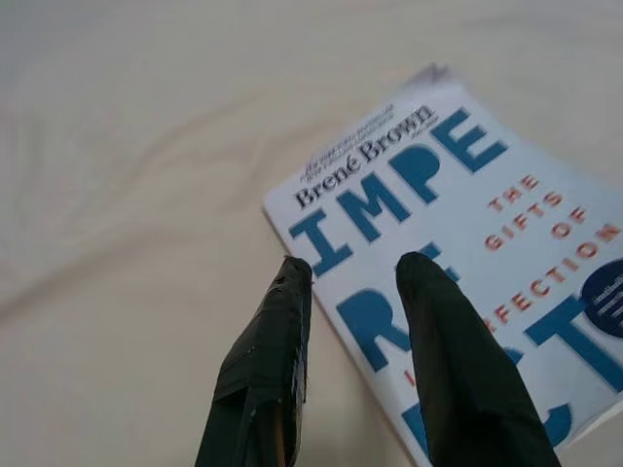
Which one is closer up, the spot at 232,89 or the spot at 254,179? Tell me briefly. The spot at 254,179, I think.
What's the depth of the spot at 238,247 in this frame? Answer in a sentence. Its depth is about 0.250 meters.
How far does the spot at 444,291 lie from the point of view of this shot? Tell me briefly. 0.083 meters or so.
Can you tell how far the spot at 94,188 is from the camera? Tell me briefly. About 0.313 meters.
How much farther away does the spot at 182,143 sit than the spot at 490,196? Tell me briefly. Estimated 0.114 meters.
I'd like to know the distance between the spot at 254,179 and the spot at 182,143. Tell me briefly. Somewhere around 0.087 meters.
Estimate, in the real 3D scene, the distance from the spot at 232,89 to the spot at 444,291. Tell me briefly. Close to 0.323 meters.
